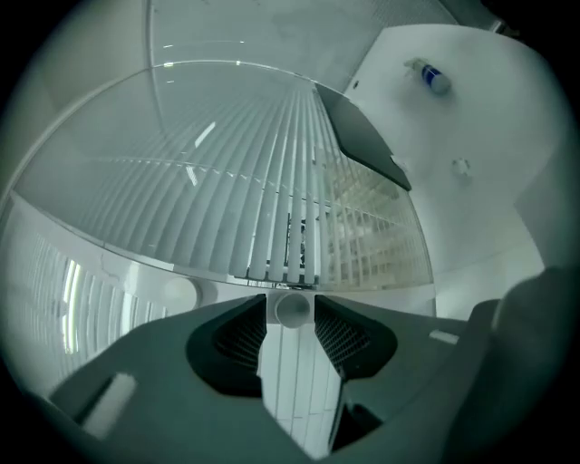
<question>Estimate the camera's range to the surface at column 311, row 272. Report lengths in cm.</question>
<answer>Roughly 15.8 cm from the viewpoint.</answer>
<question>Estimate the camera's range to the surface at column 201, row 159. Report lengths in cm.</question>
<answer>Somewhere near 18.4 cm.</answer>
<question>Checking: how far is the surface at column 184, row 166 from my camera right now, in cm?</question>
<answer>The surface at column 184, row 166 sits about 17.0 cm away.</answer>
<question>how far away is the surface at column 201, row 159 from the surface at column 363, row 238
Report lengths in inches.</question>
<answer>The distance is about 11.4 in.</answer>
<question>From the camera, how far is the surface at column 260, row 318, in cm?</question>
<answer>It's roughly 9.1 cm from the lens.</answer>
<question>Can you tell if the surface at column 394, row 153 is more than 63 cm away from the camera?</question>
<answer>No.</answer>
